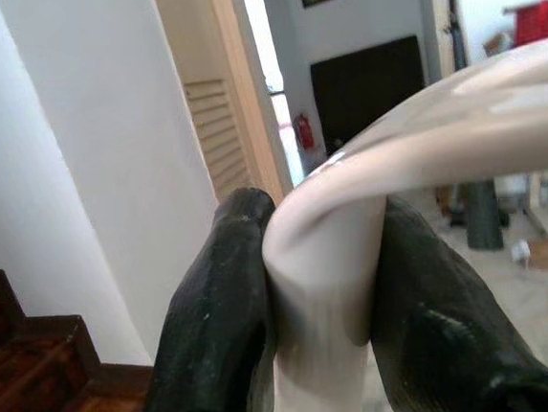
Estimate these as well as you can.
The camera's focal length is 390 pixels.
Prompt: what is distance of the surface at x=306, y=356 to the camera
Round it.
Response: 0.07 m

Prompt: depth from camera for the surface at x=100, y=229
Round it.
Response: 0.90 m

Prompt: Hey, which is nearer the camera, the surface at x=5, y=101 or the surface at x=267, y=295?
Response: the surface at x=267, y=295

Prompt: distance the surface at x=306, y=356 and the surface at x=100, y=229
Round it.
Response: 0.92 m

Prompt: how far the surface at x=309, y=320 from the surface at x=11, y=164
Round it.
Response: 1.03 m

